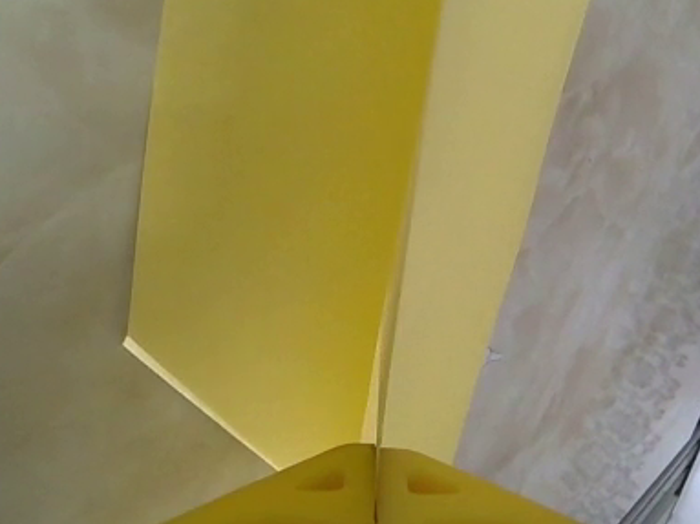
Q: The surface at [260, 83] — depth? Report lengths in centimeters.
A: Roughly 8.7 centimeters.
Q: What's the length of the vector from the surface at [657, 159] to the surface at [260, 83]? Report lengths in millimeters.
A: It's about 183 millimeters.
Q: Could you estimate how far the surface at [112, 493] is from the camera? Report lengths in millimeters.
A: Maybe 106 millimeters.
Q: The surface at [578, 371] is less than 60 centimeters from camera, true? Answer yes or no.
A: Yes
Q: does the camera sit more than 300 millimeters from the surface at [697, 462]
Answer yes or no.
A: Yes
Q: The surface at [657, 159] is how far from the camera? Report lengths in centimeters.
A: Looks like 23.2 centimeters.
